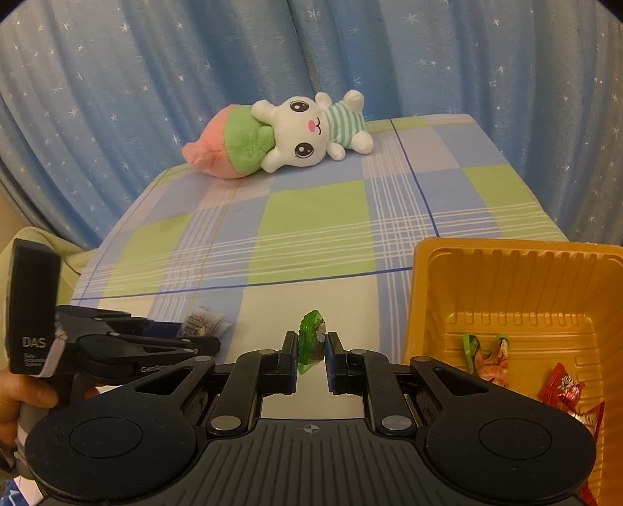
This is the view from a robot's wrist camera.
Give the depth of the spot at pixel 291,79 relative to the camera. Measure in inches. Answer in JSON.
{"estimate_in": 20.6}
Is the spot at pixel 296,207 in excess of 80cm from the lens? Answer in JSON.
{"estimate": false}
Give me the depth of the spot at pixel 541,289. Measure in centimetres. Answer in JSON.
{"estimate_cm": 18.9}
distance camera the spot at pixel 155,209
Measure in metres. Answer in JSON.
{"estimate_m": 0.551}
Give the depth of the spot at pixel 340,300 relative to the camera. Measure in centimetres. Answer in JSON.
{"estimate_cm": 28.2}
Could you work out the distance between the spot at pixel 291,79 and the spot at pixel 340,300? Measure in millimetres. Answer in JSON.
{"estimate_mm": 499}
